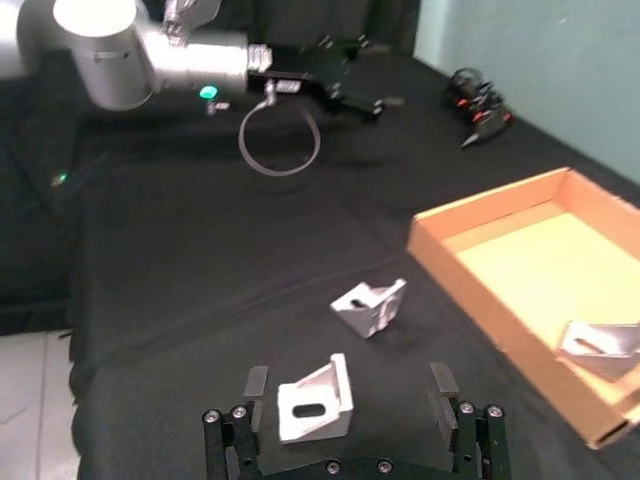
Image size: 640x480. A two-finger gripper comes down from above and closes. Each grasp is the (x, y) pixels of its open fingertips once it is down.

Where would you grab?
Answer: [[313, 353], [334, 470]]

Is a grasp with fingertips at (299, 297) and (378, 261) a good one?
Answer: No

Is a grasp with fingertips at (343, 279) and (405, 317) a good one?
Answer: Yes

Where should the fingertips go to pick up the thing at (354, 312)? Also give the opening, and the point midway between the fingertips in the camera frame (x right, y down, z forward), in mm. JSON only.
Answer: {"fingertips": [[339, 326], [389, 285]], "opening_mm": 58, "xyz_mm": [35, 49, 302]}

